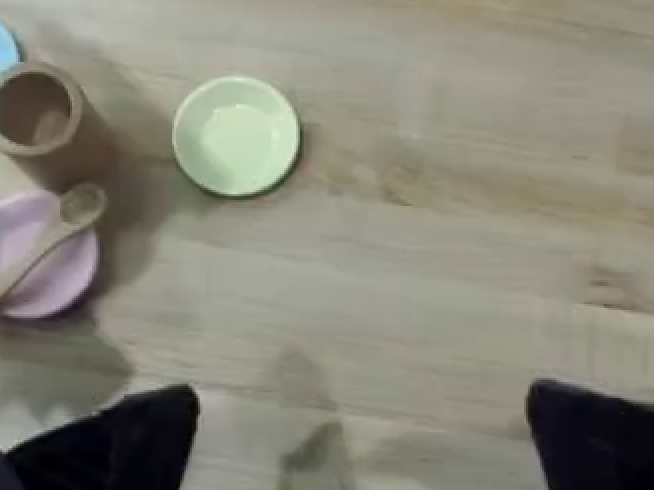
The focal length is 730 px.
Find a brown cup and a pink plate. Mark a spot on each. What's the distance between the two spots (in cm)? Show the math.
Brown cup: pixel (43, 125), depth ≈ 45.1 cm
Pink plate: pixel (3, 237), depth ≈ 45.2 cm
Difference in the image plane ≈ 7.3 cm
Depth difference = 45.2 - 45.1 = 0.1 cm
Straight-line distance = sqrt(difference in the image plane^2 + depth difference^2) = sqrt(7.3^2 + 0.1^2) = 7.3 cm
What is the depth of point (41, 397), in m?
0.442
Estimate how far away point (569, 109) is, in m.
0.481
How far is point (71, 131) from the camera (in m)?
0.409
